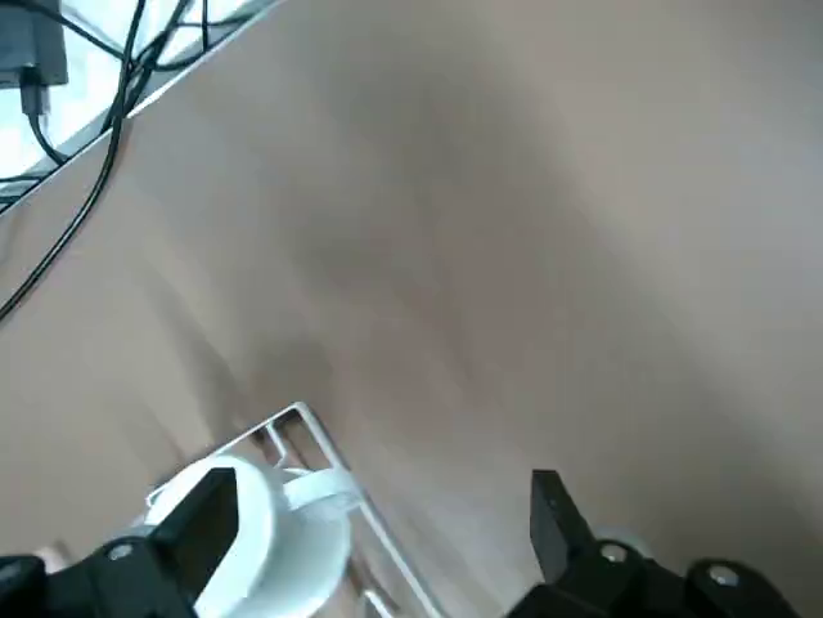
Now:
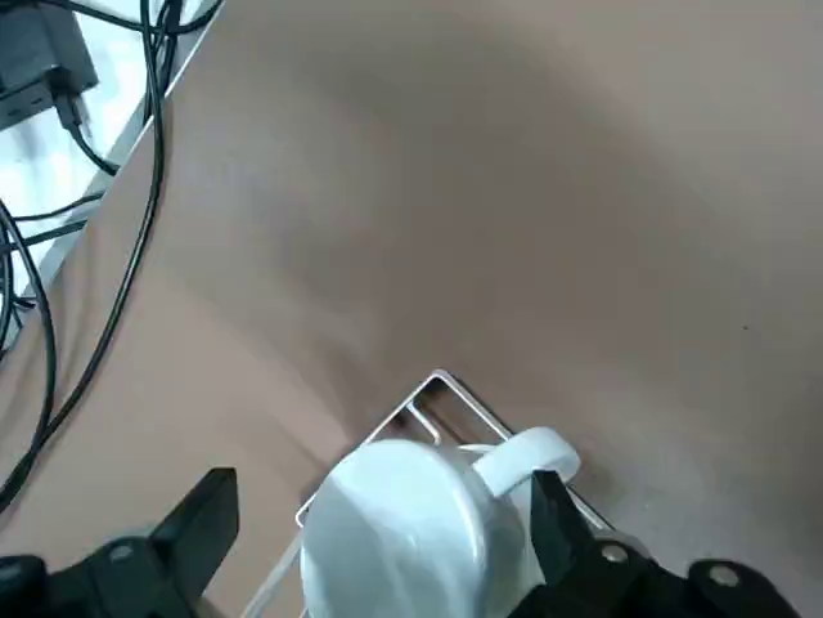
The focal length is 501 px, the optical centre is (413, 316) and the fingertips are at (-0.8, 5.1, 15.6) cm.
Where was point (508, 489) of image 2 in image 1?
[304, 505]
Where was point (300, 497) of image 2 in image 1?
[155, 482]
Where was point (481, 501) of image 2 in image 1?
[281, 512]
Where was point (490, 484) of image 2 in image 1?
[291, 500]
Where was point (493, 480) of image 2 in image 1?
[292, 499]
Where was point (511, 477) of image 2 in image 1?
[311, 498]
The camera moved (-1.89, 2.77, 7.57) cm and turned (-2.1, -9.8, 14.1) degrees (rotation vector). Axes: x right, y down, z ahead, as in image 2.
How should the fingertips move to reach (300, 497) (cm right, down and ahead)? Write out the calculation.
In image 1: (155, 482)
Lens distortion: small
With the camera's turn undone = (155, 482) rotated by (2.1, 9.8, -14.1) degrees = (298, 496)
Shift in x = 298 - 300 = -2 px, too small to triangulate
Estimated depth: about 31.4 cm
Right of the camera: about -7.2 cm
Down from the camera: about 11.5 cm
From the fingertips = (right, down, depth) - fingertips = (-7.2, 11.5, 31.4) - (-0.8, 5.1, 15.6) = (-6.4, 6.4, 15.8) cm
Would the fingertips close on that exact spot? no
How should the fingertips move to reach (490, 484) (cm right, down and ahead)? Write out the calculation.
In image 1: (291, 500)
Lens distortion: small
With the camera's turn undone = (291, 500) rotated by (2.1, 9.8, -14.1) degrees = (423, 489)
Shift in x = 423 - 490 = -67 px
Pixels from centre = 423 - 413 = 10 px
Depth = (focal length * move right - pixels from centre * move ahead) / shift = (501 * (-1.89) - 10 * 7.57) / (-67) = (-946.89 - 75.7) / (-67) = -1022.59 / (-67) = 15.3 cm
Right of the camera = (x - centre x) * depth / focal length = (490 - 413) * 15.3 / 501 = 2.4 cm
Down from the camera = (y - centre y) * depth / focal length = (484 - 316) * 15.3 / 501 = 5.1 cm
From the fingertips = (right, down, depth) - fingertips = (2.4, 5.1, 15.3) - (-0.8, 5.1, 15.6) = (3.2, 0.0, -0.3) cm
Would the fingertips close on that exact spot? maybe
